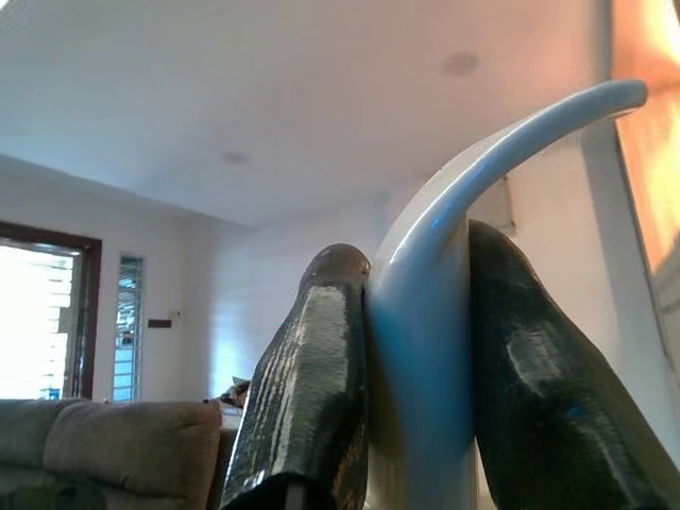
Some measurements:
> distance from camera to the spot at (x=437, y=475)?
Roughly 7.3cm from the viewpoint.
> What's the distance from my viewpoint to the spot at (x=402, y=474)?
Approximately 7.5cm.
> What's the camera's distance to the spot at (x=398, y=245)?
I'd say 7.1cm.
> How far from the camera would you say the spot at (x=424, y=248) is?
6.9cm or so.
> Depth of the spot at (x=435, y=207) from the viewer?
The depth is 7.0cm.
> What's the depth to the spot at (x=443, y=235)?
I'd say 6.9cm.
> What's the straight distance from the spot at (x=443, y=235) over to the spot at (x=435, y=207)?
Roughly 0.5cm in a straight line.
